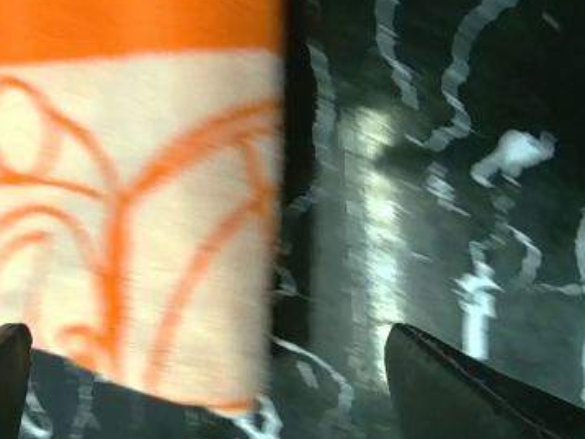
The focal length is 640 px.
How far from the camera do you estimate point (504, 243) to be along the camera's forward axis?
0.213 m

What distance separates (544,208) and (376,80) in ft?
0.216

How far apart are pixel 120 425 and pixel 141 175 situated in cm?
15.3

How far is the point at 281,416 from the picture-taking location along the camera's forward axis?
0.271m

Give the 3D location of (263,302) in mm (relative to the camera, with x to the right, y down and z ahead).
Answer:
(-11, 31, 234)

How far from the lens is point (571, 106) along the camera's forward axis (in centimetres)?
19.5

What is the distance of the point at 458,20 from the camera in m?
0.203

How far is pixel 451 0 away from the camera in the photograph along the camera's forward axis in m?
0.202

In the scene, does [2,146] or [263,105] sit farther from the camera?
[2,146]

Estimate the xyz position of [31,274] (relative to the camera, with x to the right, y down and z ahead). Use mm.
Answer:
(-118, 25, 278)

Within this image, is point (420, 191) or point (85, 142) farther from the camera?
point (85, 142)

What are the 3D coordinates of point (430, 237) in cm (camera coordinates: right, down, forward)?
(4.6, 0.6, 22.3)

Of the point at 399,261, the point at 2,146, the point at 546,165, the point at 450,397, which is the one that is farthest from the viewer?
the point at 2,146

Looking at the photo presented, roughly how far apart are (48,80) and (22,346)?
144 mm

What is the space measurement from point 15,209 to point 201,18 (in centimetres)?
12.8

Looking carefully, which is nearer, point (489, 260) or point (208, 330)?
point (489, 260)

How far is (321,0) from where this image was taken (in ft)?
0.719

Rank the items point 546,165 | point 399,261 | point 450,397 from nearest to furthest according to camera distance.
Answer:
point 450,397 → point 546,165 → point 399,261

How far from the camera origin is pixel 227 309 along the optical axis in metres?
0.233

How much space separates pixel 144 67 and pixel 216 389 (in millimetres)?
124

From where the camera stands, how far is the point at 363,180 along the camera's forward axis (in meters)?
0.228

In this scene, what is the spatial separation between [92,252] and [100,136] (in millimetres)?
48

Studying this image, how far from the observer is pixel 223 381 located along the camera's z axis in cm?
24.3
